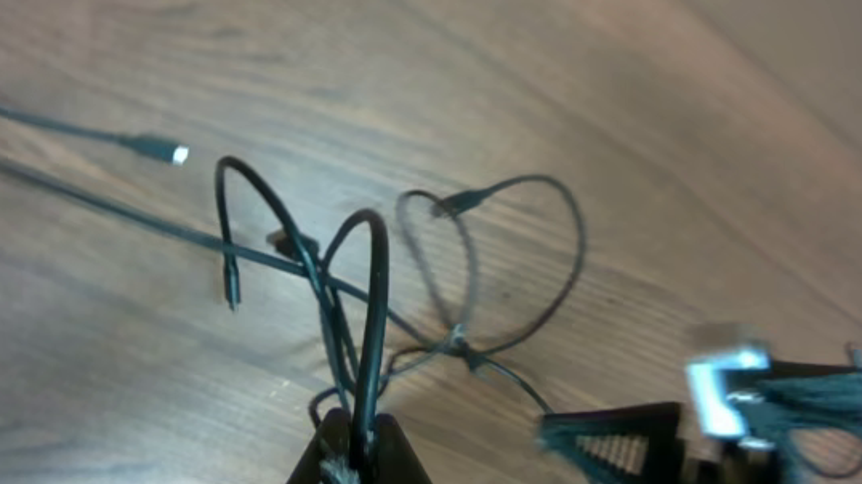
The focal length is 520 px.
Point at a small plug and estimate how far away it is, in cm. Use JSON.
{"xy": [159, 148], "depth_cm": 33.3}
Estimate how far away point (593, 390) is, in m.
0.45
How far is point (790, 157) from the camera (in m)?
0.53
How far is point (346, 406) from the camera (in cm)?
37.2
